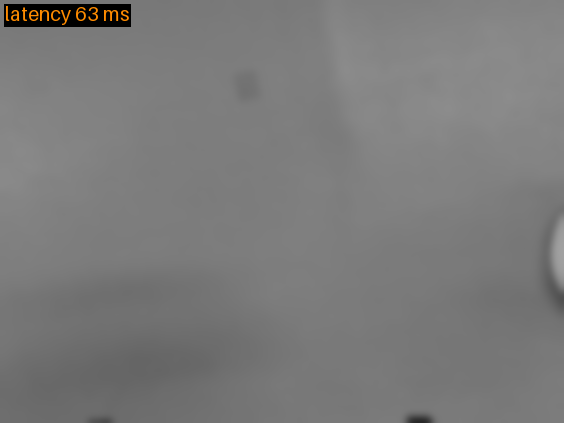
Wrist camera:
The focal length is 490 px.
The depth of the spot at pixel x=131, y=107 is 55 centimetres.
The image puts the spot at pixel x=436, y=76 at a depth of 54 centimetres.
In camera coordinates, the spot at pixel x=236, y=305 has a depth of 57 centimetres.
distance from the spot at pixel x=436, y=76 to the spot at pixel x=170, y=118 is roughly 29 centimetres
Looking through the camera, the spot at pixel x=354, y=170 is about 55 centimetres away.
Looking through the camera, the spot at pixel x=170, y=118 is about 55 centimetres away.
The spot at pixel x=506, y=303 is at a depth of 56 centimetres.
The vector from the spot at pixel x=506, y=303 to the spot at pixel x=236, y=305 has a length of 31 centimetres.
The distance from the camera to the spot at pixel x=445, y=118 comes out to 54 centimetres.
